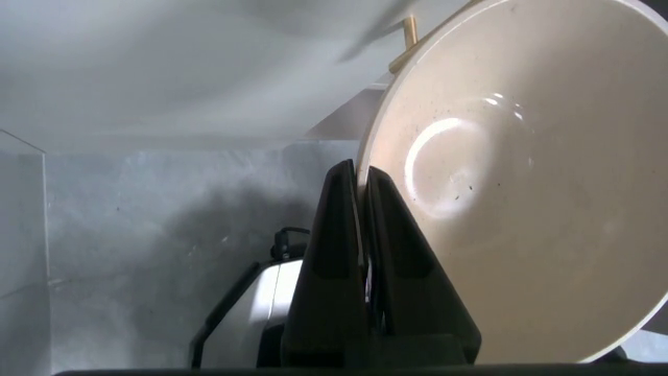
measured depth of point (25, 277) (inches): 22.0
which nearer point (553, 209) or point (258, 88): point (553, 209)
point (208, 272) distance from lens (inches): 29.4
